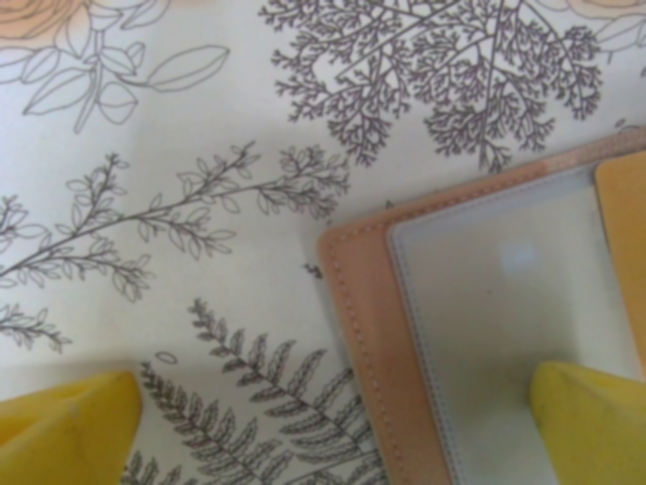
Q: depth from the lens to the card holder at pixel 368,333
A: Roughly 9.8 cm.
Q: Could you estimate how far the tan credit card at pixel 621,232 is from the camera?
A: Roughly 9.8 cm.
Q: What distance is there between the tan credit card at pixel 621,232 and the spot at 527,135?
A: Roughly 3.4 cm.
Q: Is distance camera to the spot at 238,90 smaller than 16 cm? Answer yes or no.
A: Yes.
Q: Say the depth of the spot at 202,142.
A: Roughly 9.5 cm.
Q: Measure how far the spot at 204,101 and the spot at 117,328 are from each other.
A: Roughly 5.9 cm.
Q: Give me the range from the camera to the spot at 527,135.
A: Roughly 9.8 cm.
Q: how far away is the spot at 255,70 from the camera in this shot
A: Roughly 9.5 cm.
